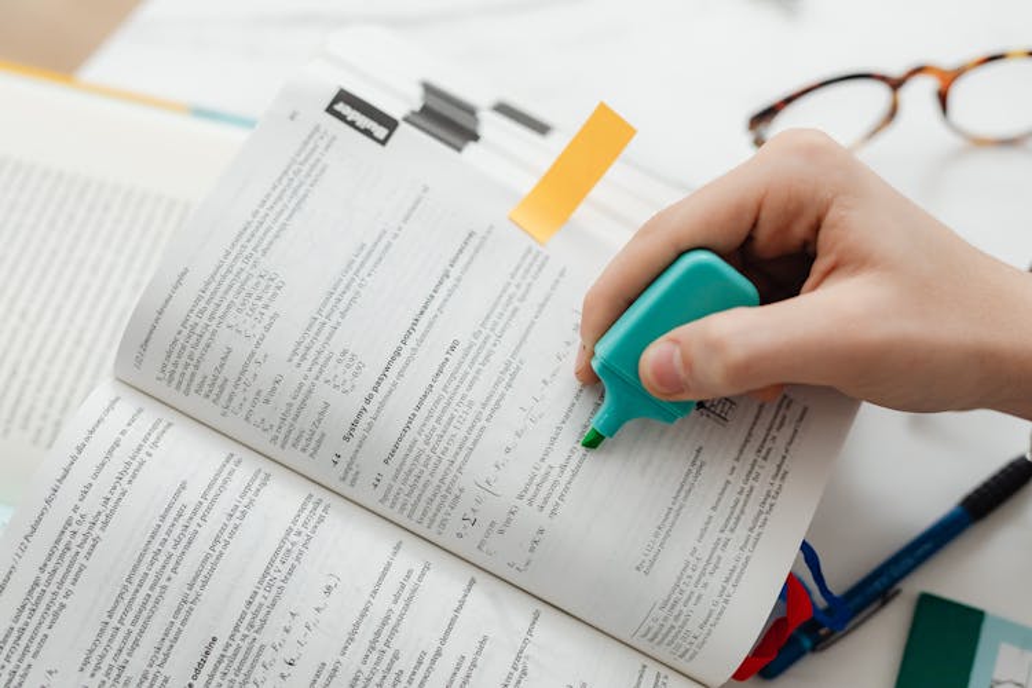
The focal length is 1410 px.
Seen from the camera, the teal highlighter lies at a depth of 473 mm.
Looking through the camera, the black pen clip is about 531 mm away.
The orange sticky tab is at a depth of 533 mm.
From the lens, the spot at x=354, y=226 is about 519 mm away.
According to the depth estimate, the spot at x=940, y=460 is 549 mm from the camera.
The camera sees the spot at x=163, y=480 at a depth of 507 mm.
